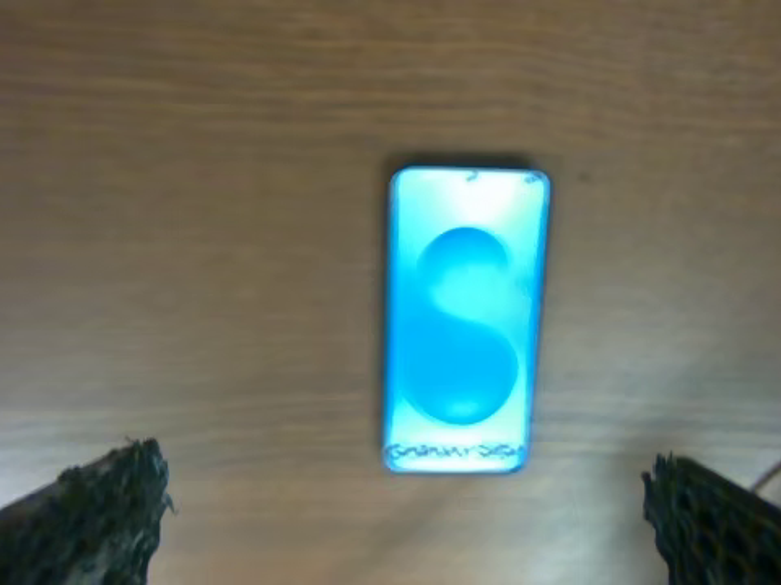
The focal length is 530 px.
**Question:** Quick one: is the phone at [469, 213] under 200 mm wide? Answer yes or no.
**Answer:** yes

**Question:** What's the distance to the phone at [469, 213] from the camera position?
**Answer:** 24.8 cm

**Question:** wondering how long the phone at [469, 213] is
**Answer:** 15.5 cm

